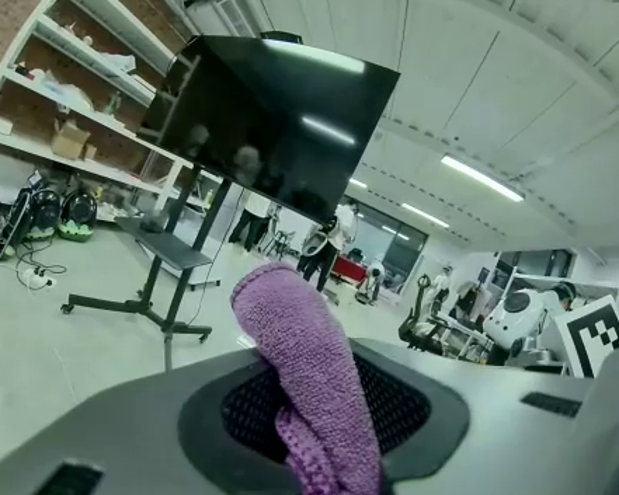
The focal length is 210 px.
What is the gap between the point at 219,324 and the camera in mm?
1604

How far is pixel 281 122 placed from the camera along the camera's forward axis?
77.3 cm

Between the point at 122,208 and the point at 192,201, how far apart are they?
0.926m

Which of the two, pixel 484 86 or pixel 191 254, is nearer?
pixel 191 254

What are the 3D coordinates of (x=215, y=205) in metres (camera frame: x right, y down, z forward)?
(-0.461, -0.204, 0.983)

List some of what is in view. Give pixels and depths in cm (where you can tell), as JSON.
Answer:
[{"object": "purple cloth", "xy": [315, 408]}, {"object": "dark screen", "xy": [280, 125], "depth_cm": 77.6}]

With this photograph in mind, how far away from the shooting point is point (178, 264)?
767 millimetres

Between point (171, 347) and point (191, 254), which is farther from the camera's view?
point (171, 347)

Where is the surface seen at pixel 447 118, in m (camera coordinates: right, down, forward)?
(1.627, -1.526, 2.003)

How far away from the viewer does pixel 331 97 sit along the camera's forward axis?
72.3 cm

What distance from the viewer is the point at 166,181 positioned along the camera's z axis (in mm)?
2181

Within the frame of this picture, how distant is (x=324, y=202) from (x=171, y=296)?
1536mm

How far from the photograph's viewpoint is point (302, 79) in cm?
74.0

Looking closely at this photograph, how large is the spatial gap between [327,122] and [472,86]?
75.02 inches

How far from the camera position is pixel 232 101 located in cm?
81.1

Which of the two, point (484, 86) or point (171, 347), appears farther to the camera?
point (484, 86)

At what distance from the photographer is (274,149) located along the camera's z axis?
78.8 centimetres

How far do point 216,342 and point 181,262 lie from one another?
856mm
